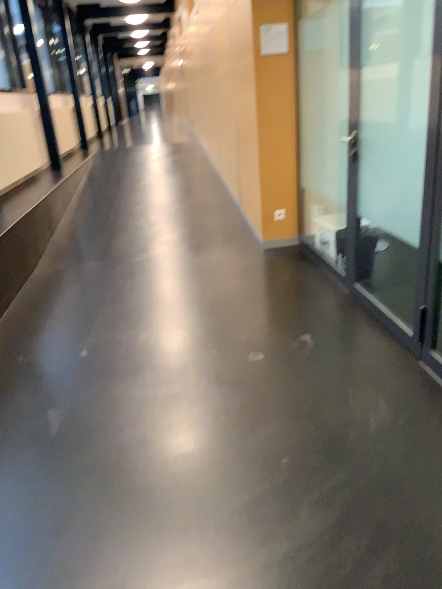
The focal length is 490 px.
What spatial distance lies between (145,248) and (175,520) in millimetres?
3343

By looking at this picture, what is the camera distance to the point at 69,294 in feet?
12.4

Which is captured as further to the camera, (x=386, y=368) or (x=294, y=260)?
(x=294, y=260)

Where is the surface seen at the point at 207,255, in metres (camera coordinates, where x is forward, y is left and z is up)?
(4.40, 0.12, 0.29)

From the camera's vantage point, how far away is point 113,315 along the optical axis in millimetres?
3348

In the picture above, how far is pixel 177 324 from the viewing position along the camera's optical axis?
3.13 meters

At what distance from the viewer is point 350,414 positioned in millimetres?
2125

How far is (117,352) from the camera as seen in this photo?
2.84 meters

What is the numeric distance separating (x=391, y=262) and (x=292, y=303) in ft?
2.80

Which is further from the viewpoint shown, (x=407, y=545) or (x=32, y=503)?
(x=32, y=503)

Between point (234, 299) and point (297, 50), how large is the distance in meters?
2.07

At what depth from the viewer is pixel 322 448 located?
193 centimetres

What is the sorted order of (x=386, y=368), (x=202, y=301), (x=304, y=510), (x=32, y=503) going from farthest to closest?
(x=202, y=301), (x=386, y=368), (x=32, y=503), (x=304, y=510)

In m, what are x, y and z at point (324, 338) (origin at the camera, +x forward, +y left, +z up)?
(2.81, -0.60, -0.29)

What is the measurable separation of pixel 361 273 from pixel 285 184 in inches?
45.0

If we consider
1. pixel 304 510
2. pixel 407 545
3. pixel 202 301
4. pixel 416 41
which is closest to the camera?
pixel 407 545

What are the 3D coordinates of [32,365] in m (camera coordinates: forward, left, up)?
(2.77, 1.06, -0.44)

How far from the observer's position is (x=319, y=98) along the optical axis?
3.92 meters

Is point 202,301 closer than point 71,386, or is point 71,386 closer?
point 71,386

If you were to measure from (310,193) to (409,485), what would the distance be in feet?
9.72

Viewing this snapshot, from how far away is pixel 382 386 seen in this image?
2.30m

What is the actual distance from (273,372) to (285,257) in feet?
6.23

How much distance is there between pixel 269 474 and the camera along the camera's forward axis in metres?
1.82
